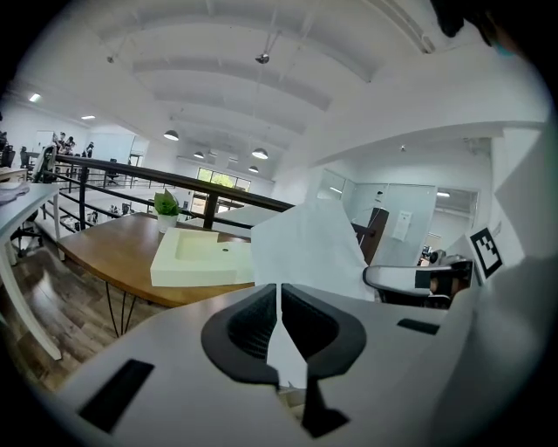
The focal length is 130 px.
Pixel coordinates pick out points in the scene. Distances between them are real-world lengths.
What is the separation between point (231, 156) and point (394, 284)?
255.85 inches

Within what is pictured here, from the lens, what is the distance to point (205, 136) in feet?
14.63

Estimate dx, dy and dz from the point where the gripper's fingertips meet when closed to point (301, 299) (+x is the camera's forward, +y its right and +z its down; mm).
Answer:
(-31, 7, -2)

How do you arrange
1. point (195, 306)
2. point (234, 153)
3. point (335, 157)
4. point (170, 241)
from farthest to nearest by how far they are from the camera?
point (234, 153), point (335, 157), point (170, 241), point (195, 306)

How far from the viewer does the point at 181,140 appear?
4.38 meters

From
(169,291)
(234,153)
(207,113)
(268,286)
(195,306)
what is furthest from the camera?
(234,153)

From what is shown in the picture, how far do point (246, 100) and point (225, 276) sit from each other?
13.806 ft

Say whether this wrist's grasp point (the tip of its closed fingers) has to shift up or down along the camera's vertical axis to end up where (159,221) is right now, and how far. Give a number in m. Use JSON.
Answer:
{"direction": "up", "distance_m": 0.055}

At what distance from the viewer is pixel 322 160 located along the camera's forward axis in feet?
9.10

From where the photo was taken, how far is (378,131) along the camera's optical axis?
4.640 feet

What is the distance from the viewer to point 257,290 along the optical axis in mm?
92

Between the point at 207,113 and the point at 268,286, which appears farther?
the point at 207,113

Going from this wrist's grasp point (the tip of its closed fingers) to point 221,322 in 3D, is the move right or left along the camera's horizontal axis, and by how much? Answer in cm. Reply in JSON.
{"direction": "left", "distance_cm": 3.5}

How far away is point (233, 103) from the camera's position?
285.0 cm

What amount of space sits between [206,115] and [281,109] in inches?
99.28

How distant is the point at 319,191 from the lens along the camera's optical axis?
143.74 inches

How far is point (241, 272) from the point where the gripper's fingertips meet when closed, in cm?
39.7

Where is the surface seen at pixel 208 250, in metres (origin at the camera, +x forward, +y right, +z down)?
(0.537, -0.304, 0.126)

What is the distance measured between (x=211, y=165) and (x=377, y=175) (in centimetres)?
635.1

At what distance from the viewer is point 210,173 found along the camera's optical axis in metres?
5.48

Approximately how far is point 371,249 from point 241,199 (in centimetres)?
145.9

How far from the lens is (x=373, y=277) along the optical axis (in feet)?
0.41

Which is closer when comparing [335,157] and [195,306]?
[195,306]

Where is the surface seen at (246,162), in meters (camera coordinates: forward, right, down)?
(5.649, -1.435, -2.691)

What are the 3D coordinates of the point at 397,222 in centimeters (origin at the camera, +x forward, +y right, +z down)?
(248.4, 281.7, 1.4)

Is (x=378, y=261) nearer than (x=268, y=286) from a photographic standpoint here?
No

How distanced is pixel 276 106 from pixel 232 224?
3.67m
